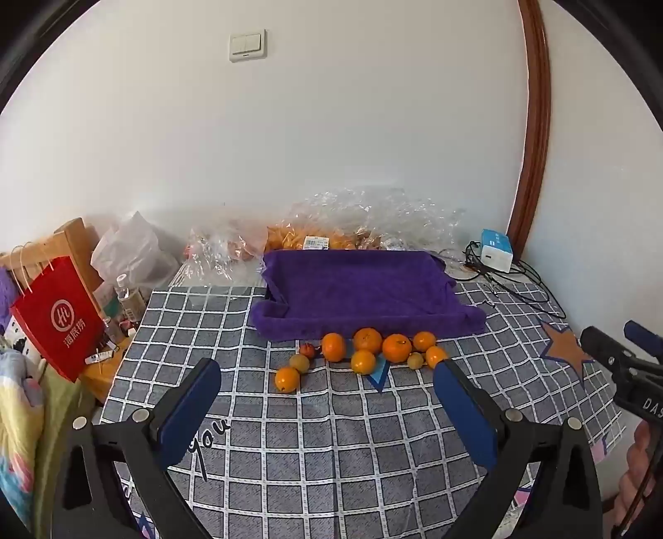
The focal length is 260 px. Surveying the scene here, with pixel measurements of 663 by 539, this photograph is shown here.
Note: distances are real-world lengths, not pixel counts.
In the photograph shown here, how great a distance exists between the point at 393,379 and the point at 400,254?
0.29m

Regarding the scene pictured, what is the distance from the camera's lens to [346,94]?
1.521 ft

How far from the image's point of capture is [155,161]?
0.51 metres

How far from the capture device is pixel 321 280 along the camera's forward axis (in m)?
0.49

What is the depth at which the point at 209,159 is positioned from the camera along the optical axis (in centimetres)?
53.4

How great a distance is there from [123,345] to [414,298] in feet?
2.44

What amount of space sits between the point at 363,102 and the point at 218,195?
434 mm

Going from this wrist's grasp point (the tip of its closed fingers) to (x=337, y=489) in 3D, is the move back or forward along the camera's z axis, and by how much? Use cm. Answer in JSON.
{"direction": "forward", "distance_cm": 7.0}

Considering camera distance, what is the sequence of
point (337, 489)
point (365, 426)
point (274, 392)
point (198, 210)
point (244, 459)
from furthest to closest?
1. point (198, 210)
2. point (274, 392)
3. point (365, 426)
4. point (244, 459)
5. point (337, 489)

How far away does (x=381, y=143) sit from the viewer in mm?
535

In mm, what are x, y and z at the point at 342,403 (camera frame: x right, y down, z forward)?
(18, 141, 288)

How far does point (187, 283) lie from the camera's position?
44.2 cm

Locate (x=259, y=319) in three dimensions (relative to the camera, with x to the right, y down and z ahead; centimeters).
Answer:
(-9.7, 4.5, 35.4)

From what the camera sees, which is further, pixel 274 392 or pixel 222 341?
pixel 222 341

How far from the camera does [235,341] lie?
0.36 metres

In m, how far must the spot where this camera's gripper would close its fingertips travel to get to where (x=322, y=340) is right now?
0.21

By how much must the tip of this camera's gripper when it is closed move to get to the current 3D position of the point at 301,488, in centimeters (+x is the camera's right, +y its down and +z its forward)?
(-2.6, 17.3, 7.2)

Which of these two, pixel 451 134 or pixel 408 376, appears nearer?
pixel 408 376

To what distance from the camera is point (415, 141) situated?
0.53 metres

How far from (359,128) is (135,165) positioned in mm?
624

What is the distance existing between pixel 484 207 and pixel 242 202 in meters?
0.69

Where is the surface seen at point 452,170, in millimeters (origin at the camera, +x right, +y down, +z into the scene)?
(337, -315, 568)

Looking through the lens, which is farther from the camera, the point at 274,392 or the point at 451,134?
the point at 451,134

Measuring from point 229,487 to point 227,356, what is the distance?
0.19 meters

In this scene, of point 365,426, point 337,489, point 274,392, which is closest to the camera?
point 337,489

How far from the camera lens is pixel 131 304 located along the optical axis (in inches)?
17.67

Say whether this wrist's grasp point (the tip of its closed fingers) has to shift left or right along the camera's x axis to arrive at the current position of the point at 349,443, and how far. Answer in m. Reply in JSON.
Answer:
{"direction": "right", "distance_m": 0.026}
